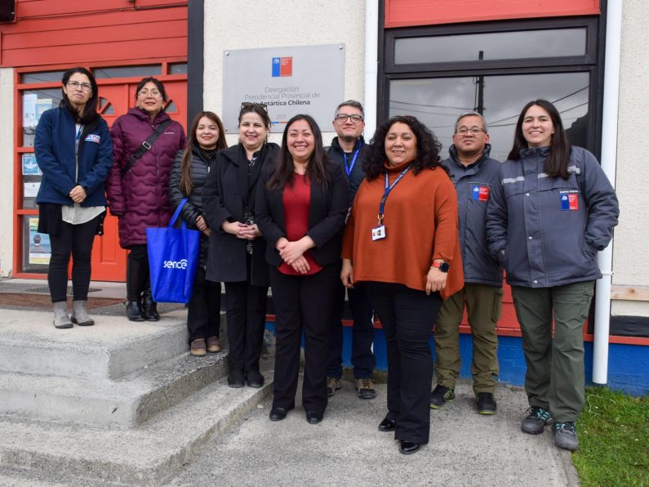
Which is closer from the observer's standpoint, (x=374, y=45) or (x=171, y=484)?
(x=171, y=484)

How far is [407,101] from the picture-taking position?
4.26 meters

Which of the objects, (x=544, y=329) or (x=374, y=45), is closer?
(x=544, y=329)

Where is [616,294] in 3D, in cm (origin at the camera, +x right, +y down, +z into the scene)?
(219, 38, 377)

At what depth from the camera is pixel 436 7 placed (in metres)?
4.11

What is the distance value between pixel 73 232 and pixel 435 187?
246cm

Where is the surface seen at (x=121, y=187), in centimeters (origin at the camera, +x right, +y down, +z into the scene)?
(-146, -40, 367)

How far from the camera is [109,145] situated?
3589 millimetres

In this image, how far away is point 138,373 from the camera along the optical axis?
126 inches

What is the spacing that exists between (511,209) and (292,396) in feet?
5.95

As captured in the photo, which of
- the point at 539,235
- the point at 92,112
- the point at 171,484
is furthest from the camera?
the point at 92,112

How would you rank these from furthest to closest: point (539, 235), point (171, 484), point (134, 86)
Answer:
point (134, 86)
point (539, 235)
point (171, 484)

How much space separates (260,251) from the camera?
10.8 feet

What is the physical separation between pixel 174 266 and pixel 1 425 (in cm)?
131

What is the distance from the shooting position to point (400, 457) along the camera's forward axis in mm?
2747

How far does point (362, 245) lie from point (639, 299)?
92.4 inches

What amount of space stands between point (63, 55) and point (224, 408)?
4.73m

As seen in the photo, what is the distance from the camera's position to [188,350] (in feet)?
12.3

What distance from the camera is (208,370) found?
11.6 feet

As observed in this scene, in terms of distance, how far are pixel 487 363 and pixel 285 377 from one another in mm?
1384

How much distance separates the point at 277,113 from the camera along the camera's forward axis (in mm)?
4445

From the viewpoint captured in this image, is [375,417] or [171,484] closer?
[171,484]

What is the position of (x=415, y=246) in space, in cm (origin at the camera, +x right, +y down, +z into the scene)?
(49, 2, 271)
